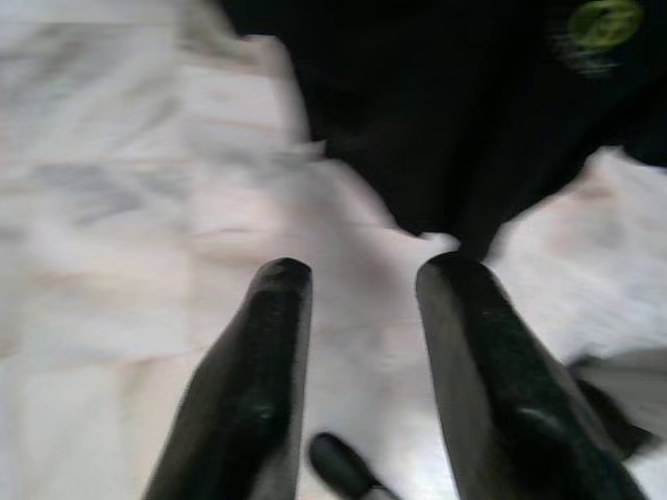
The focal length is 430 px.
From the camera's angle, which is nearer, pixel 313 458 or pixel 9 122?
pixel 313 458

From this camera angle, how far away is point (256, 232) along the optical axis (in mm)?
789

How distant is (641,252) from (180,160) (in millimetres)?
946

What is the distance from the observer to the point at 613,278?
833mm

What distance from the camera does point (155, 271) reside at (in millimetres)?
743

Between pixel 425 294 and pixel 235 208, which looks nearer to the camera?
pixel 425 294

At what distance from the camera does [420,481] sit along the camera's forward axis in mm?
665

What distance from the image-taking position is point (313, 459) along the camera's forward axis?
0.640 m

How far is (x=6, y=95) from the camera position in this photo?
0.784 metres

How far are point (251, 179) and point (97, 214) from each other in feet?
0.932

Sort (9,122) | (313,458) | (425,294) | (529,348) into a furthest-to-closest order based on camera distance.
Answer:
(9,122), (313,458), (425,294), (529,348)

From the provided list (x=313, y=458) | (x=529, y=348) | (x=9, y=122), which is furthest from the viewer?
(x=9, y=122)

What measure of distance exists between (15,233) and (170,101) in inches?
14.46

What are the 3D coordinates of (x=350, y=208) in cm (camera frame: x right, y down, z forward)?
(2.4, -7.6, 83.7)

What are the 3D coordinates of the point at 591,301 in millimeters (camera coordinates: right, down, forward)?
(489, 106, 809)

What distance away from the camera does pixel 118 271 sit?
29.03 inches

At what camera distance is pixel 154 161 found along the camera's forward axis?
79.0 cm

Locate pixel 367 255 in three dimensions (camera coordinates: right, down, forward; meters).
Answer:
(0.056, 0.017, 0.819)

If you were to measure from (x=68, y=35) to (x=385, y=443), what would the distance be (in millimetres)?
973

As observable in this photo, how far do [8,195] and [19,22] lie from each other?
36.0cm

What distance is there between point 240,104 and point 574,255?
0.738m

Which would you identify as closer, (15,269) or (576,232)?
(15,269)

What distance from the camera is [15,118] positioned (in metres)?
0.776
